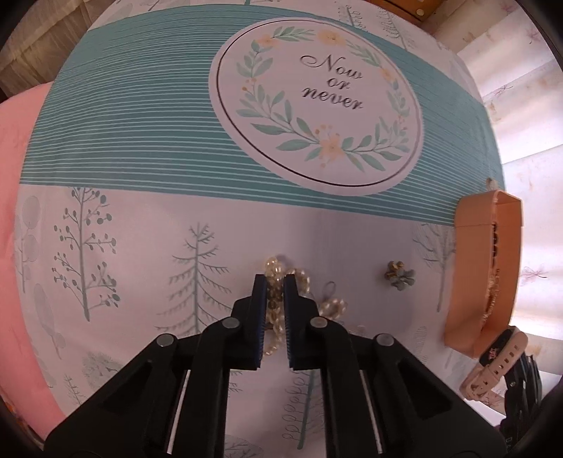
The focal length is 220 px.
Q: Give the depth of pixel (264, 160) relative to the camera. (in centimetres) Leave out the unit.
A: 14.1
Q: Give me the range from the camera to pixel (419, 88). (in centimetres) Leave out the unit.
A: 17.3
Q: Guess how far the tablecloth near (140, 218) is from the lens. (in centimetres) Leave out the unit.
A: 12.6
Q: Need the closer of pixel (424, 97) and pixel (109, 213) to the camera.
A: pixel (109, 213)
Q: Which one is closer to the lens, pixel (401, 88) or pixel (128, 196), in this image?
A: pixel (128, 196)
